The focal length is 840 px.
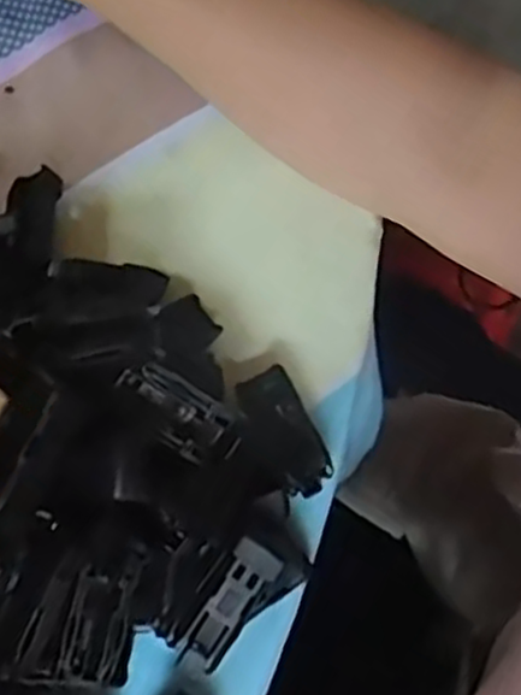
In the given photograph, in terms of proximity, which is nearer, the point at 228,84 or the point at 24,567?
the point at 24,567

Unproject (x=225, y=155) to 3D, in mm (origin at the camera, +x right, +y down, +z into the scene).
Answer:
(-16, -85, 369)

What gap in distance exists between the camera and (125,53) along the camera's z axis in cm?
38.2

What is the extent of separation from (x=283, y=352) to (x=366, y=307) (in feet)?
0.14

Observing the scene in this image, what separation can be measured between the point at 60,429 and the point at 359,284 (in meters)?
0.15

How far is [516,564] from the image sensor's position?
0.55 meters

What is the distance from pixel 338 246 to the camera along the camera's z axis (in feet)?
1.21

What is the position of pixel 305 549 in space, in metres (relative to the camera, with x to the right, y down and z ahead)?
(0.016, 0.071, 0.323)

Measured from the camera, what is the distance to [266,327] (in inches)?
14.10

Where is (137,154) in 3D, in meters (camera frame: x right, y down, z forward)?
(-0.055, -0.085, 0.367)

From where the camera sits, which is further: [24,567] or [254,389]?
[254,389]

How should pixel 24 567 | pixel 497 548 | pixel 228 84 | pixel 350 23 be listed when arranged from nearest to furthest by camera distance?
pixel 24 567 < pixel 350 23 < pixel 228 84 < pixel 497 548

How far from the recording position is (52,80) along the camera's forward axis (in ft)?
1.27

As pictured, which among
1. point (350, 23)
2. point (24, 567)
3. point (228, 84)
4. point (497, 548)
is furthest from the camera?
point (497, 548)

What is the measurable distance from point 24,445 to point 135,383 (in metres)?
0.04

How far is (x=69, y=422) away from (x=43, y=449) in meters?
0.01

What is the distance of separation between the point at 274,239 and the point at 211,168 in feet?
0.14

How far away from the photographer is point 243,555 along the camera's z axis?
0.29 metres

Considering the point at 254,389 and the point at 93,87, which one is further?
the point at 93,87

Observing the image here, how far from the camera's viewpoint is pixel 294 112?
0.34 metres

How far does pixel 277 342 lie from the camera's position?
0.35 meters

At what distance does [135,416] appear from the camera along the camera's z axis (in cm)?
29.4

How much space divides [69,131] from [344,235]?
133 millimetres
